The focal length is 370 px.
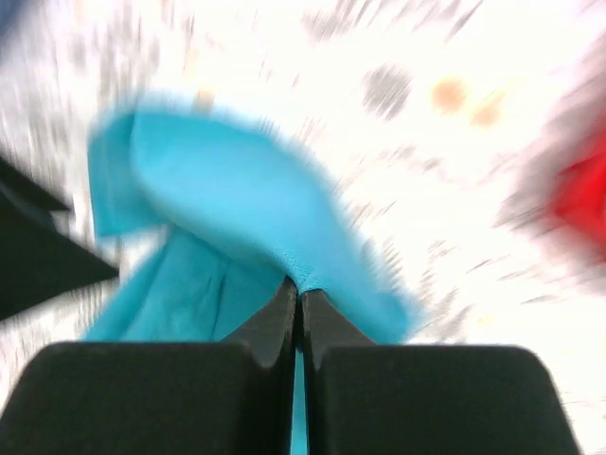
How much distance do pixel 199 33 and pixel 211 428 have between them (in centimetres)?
44.8

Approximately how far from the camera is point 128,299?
1.137ft

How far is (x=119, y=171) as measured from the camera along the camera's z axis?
0.358 metres

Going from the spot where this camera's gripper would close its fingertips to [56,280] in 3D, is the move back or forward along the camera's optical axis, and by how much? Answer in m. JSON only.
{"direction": "forward", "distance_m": 0.042}

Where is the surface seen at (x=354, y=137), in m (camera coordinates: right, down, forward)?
(0.052, -0.095, 0.378)

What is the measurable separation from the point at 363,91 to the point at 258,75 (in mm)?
111

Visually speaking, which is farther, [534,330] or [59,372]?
[534,330]

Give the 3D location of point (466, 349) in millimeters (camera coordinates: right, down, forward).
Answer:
(15, 11, 34)

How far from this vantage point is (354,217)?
365 millimetres

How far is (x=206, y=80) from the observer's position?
1.283ft

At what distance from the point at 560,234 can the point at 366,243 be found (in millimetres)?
189

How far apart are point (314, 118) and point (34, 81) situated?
0.303m

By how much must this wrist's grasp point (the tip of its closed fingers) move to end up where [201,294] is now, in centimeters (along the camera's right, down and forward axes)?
(-9.1, 3.8, 18.9)

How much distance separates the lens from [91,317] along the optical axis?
35.3cm

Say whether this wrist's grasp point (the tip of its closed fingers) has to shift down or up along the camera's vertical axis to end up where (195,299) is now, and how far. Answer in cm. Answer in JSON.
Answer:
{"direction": "down", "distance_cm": 4.2}

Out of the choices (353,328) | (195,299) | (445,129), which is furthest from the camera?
(445,129)

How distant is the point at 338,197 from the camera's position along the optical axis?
0.368 metres

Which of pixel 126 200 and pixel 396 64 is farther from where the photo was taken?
pixel 396 64

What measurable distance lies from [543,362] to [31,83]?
587 millimetres

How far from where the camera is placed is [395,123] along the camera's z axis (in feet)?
1.247

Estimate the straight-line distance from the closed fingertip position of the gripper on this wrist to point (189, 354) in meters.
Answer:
0.116

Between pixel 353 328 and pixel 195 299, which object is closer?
pixel 353 328

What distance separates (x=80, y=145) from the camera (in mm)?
381

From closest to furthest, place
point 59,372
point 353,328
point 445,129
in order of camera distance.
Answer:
1. point 59,372
2. point 353,328
3. point 445,129

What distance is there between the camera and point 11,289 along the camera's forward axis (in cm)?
17.6

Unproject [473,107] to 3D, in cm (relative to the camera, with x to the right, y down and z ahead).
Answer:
(17.6, -12.8, 38.2)

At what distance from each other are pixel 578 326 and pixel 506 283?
0.076 metres
